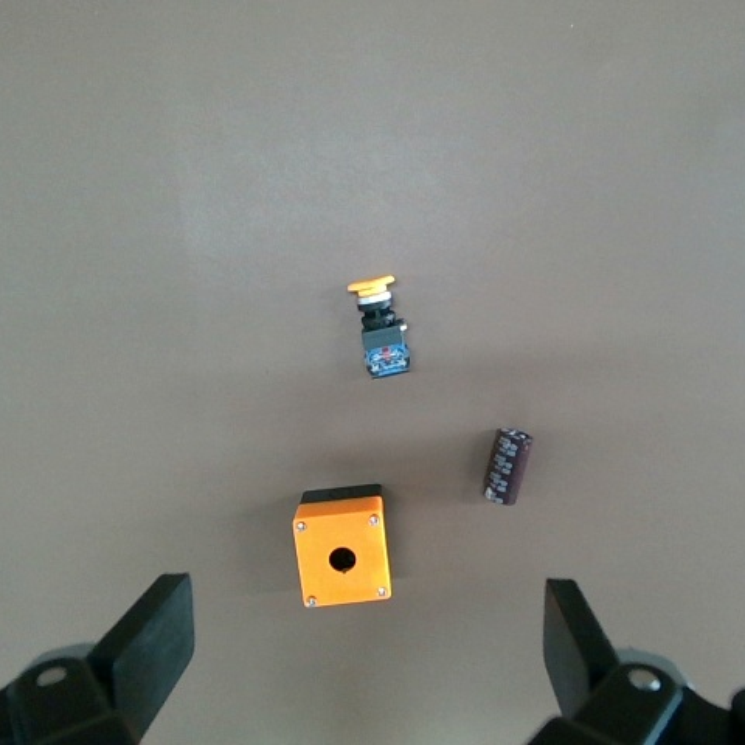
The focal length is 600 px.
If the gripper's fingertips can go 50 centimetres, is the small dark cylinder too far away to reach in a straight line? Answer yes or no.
No.

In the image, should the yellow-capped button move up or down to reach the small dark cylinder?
Down.

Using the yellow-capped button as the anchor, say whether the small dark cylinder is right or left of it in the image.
Right.

